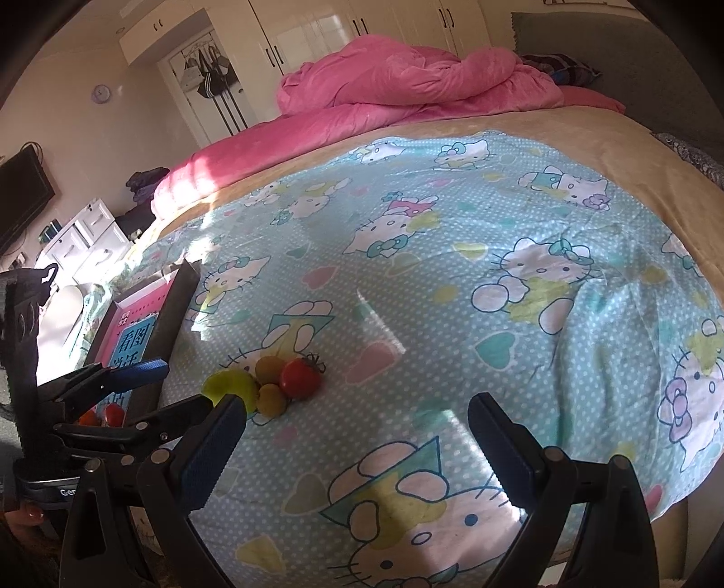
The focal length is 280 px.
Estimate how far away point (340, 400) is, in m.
0.17
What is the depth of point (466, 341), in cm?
16.4
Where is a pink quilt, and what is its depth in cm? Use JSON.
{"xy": [378, 82], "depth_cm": 46.4}
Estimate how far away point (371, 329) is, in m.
0.20
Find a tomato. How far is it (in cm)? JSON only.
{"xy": [300, 378], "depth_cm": 17.7}
